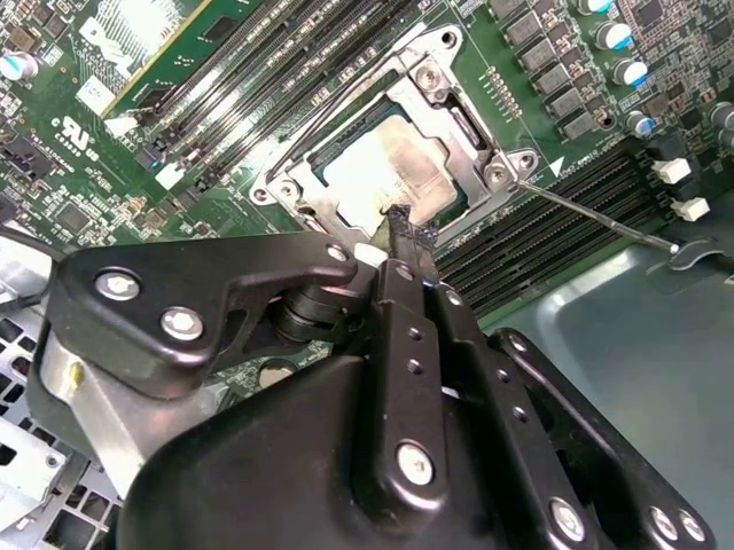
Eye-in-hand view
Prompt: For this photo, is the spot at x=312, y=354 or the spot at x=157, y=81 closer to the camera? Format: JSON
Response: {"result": "spot at x=157, y=81"}

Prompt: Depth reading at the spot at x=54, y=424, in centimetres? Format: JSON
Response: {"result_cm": 8.1}

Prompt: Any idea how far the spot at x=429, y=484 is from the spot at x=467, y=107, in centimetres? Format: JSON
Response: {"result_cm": 13.9}

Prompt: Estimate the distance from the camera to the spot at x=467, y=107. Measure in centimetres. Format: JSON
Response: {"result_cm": 16.5}

